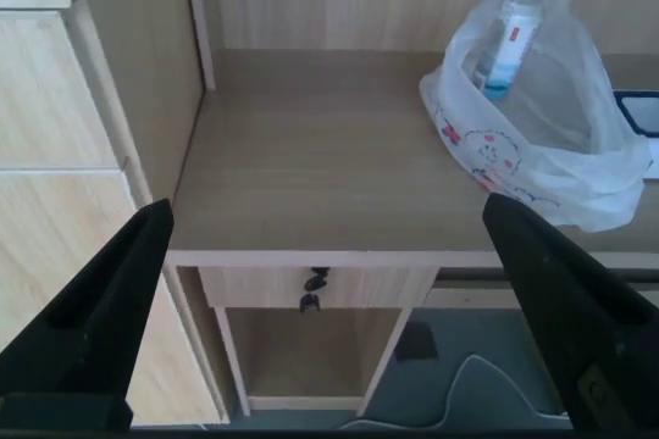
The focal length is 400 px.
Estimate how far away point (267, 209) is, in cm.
47.4
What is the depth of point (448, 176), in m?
0.512
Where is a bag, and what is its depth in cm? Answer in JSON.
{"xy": [533, 122], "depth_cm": 57.6}
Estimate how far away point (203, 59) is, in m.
0.600
